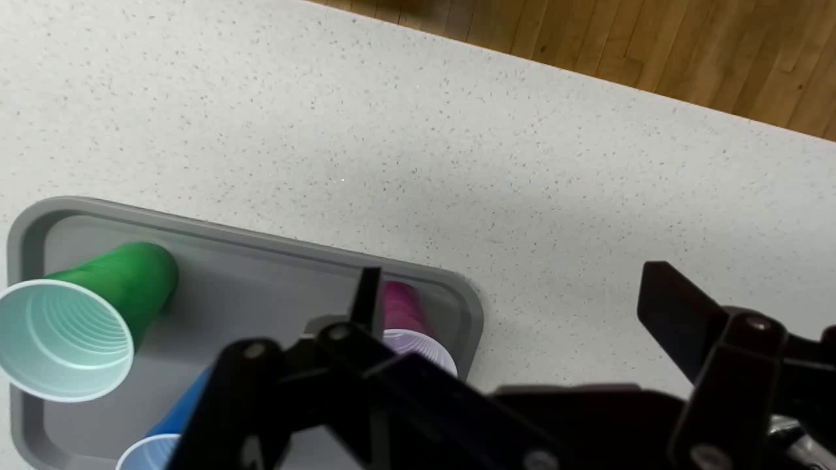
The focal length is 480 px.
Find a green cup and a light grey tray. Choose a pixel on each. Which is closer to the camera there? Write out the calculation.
Green cup: pixel (80, 314), depth ≈ 37.3 cm
Light grey tray: pixel (262, 281), depth ≈ 43.7 cm
Comparison: 37.3 < 43.7
Answer: green cup
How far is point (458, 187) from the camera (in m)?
0.425
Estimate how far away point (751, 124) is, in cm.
42.5
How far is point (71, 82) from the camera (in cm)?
37.3
